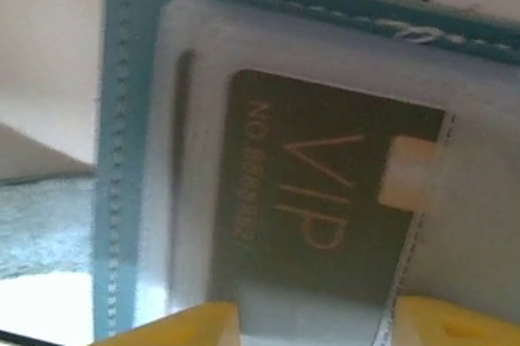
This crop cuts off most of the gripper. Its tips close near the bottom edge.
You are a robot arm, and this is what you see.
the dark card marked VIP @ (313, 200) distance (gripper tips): 2.3 cm
